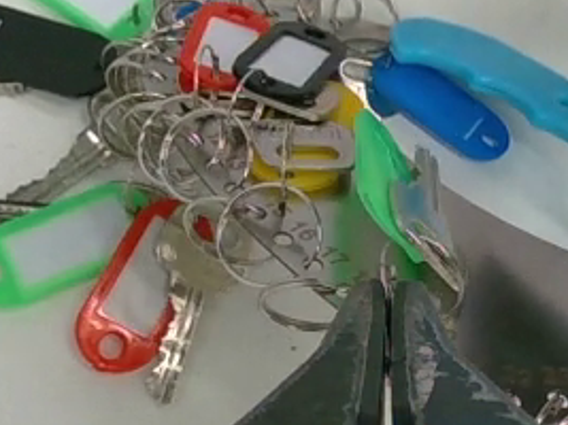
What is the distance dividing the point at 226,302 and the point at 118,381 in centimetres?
3.3

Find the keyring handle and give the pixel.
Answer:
(560,122)

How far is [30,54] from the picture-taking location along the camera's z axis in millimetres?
240

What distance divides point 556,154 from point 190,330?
0.123 metres

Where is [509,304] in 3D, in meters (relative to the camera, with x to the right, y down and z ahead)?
(0.044, 0.018, 0.158)

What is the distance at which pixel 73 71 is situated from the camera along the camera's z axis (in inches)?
9.42

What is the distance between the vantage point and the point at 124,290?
0.223 m

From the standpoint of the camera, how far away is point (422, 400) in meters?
0.090

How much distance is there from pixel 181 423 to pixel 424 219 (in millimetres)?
95

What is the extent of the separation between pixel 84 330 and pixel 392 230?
0.322 feet

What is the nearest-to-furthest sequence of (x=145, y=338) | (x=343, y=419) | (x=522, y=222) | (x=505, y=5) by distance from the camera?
(x=343, y=419), (x=145, y=338), (x=522, y=222), (x=505, y=5)

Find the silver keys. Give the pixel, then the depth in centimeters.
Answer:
[211, 141], 20.0 centimeters

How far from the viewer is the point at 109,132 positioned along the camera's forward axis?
0.234m

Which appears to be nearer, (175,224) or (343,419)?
(343,419)

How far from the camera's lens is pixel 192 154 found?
0.656 feet

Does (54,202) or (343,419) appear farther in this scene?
(54,202)

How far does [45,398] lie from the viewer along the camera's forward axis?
0.701 ft

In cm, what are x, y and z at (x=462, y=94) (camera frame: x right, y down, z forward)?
(5.4, -3.6, 24.5)

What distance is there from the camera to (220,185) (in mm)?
197
